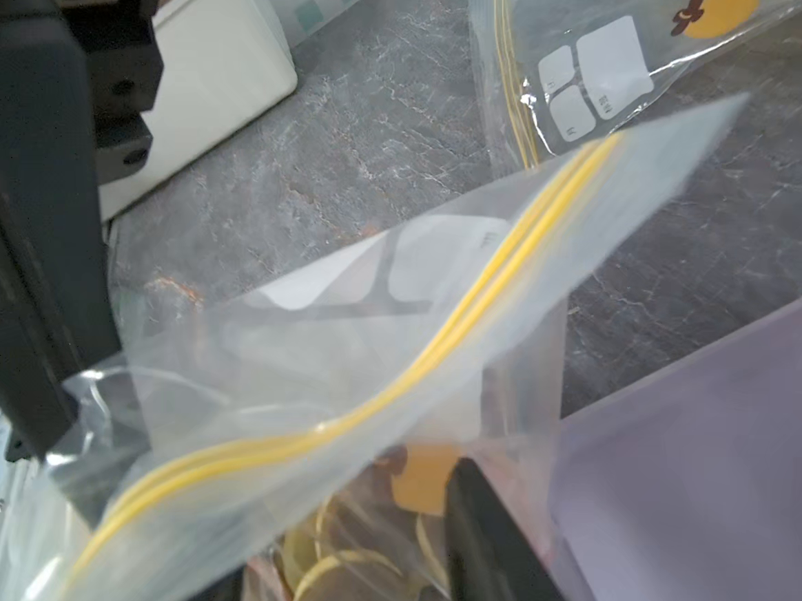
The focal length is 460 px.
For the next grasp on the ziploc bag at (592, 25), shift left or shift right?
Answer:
From the hand's current position, the ziploc bag at (592, 25) is to the right.
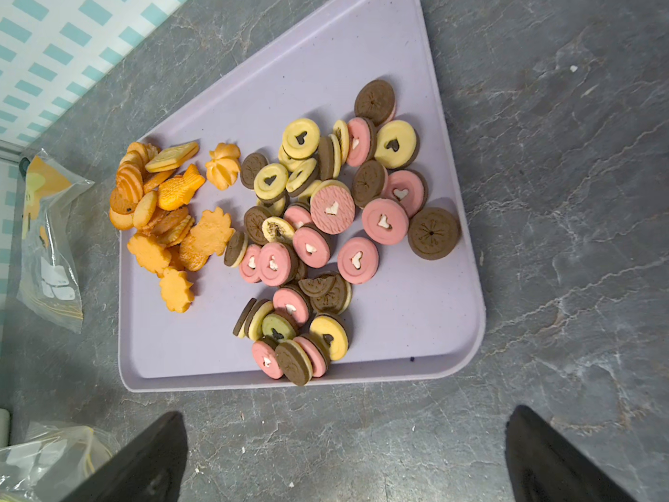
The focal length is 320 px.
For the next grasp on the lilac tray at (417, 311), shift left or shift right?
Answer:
From the hand's current position, the lilac tray at (417, 311) is to the right.
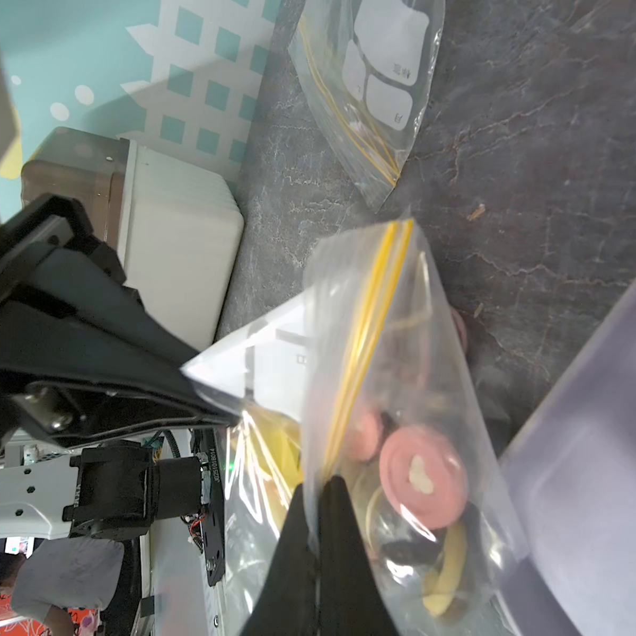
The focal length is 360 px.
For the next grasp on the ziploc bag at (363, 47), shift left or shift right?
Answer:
From the hand's current position, the ziploc bag at (363, 47) is to the right.
